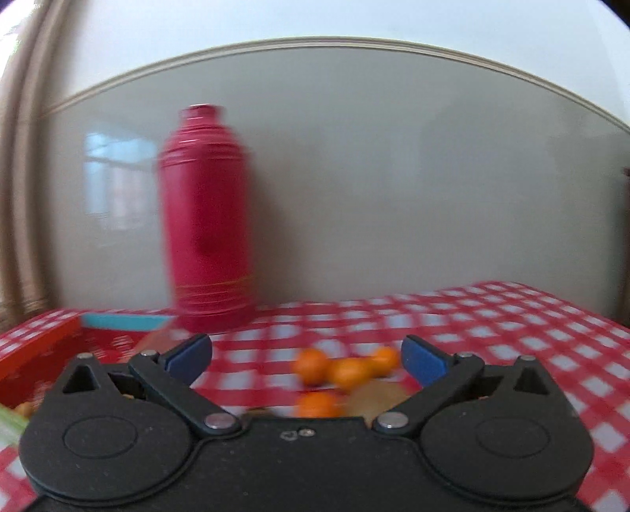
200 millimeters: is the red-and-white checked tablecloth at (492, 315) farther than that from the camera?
yep
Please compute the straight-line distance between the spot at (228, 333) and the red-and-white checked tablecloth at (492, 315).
Somewhere around 420 millimeters.
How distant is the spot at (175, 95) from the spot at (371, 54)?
I get 426 millimeters.
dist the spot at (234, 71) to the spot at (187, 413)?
approx 634 millimeters
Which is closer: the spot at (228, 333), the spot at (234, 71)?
Pretty sure it's the spot at (228, 333).
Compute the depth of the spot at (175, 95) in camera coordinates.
Depth: 502 millimeters.
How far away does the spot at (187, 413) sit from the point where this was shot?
57 millimeters, roughly.
